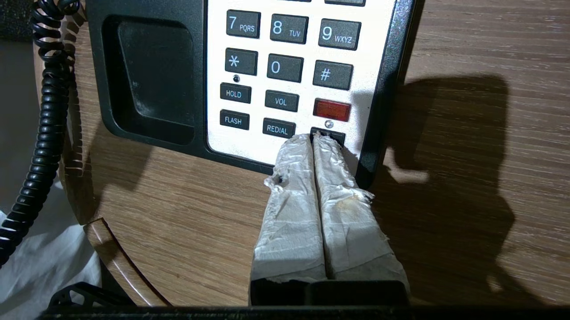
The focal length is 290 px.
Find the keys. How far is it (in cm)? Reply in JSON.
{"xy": [285, 69], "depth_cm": 11.3}
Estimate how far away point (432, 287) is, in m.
0.153
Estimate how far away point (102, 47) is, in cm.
14.4
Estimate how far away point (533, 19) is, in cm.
11.3
